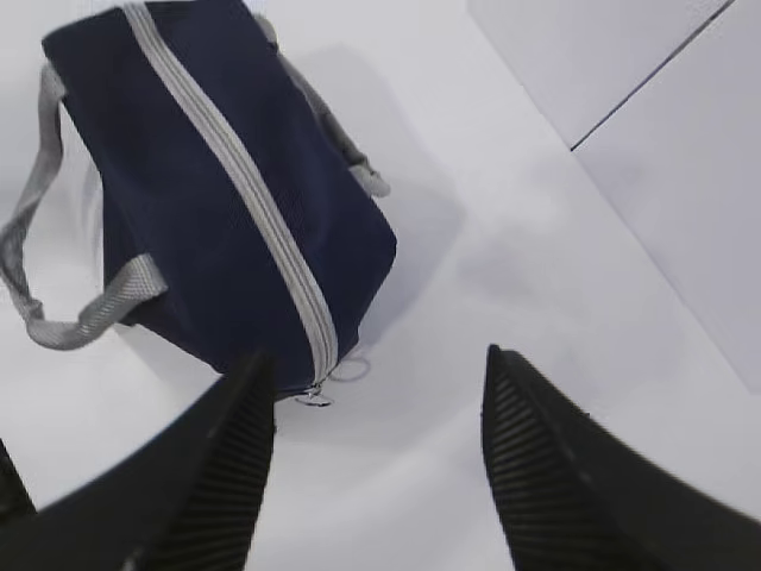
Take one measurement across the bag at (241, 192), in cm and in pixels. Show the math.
Actual size ≈ 19.2 cm
Opposite edges: (38, 154), (384, 219)
Apparent size = √((384 - 38)² + (219 - 154)²) = 352 px
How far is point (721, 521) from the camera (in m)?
0.064
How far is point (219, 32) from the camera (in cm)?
32.0
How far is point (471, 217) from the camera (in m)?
0.578
